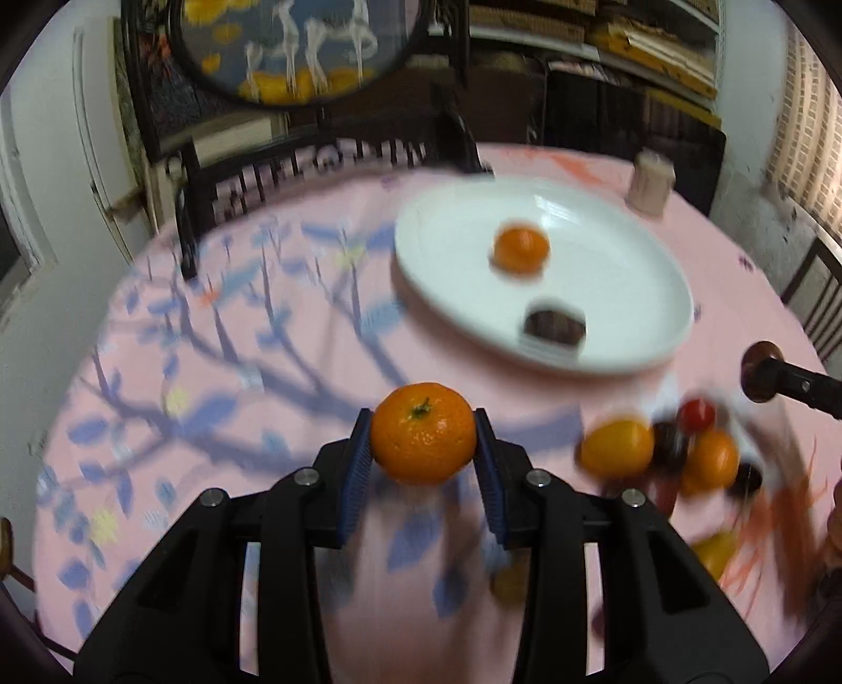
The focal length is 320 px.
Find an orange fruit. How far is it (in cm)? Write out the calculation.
Pixel: (422, 426)
Endpoints: (370, 433), (475, 433)
Apparent span = 475 − 370 = 105 px
True span ≈ 3.6 cm
Depth = focal length × true span / apparent span = 320 × 3.6 / 105 = 11.0 cm
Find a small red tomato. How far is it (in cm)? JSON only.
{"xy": [691, 419], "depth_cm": 14.6}
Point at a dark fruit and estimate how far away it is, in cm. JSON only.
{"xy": [671, 440], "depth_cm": 12.3}
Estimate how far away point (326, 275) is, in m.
0.253
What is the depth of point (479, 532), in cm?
13.1
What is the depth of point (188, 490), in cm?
13.6
